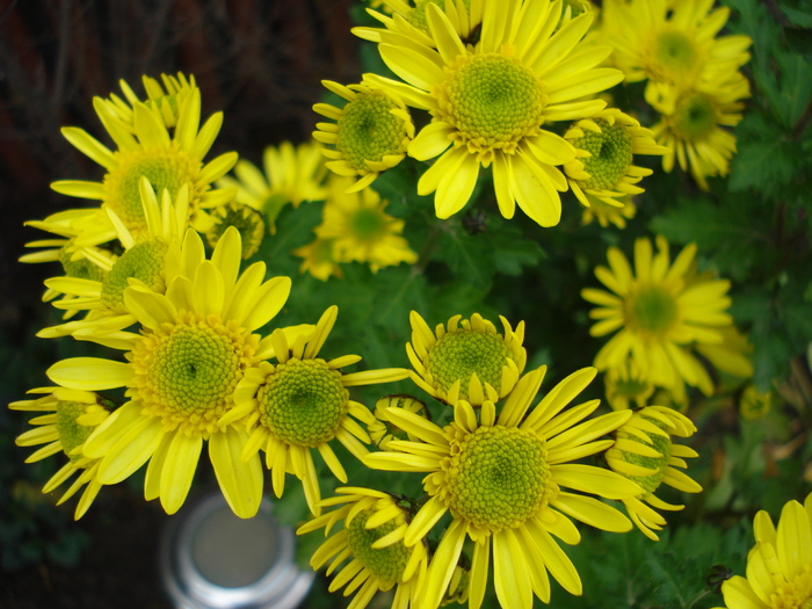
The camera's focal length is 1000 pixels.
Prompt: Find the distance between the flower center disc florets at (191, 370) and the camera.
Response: The depth is 15.5 centimeters.

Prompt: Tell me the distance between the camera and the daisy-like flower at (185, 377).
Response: Its depth is about 15.5 centimeters.

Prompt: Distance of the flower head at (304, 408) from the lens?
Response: Looks like 15.3 centimeters.

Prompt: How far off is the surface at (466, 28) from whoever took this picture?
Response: The surface at (466, 28) sits about 16.3 centimeters away.

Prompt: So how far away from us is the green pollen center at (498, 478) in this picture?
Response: Depth: 15.2 centimeters.

